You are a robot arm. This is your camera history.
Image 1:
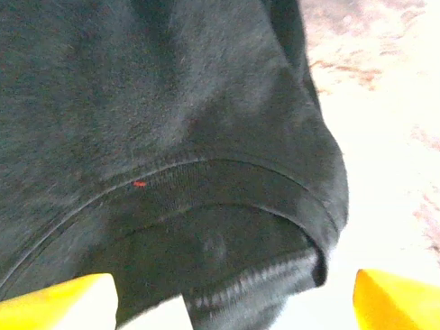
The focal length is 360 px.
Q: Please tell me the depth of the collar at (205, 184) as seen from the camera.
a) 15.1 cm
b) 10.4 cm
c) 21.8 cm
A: a)
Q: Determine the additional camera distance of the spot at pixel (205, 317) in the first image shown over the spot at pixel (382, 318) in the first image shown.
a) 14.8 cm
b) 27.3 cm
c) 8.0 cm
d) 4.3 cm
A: c)
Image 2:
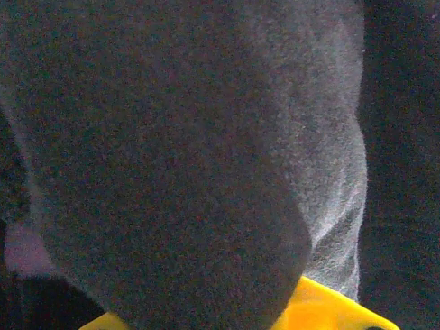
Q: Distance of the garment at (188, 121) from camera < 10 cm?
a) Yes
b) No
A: a)
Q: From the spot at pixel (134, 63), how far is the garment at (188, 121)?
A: 1.4 cm
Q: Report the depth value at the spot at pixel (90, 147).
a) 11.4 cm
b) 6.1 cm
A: b)
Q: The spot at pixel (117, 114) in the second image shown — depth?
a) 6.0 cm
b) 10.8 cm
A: a)
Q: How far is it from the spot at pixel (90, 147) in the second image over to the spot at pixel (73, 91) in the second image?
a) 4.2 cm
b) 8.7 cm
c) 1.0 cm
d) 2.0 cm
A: c)
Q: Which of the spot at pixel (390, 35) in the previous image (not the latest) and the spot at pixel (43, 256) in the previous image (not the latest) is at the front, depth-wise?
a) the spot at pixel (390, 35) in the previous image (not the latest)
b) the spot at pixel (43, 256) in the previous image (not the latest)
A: b)
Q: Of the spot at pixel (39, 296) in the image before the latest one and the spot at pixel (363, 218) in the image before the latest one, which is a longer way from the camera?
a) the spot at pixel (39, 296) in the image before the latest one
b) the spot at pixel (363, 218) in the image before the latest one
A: b)
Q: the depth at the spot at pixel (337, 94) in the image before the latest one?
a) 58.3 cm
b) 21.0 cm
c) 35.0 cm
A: b)
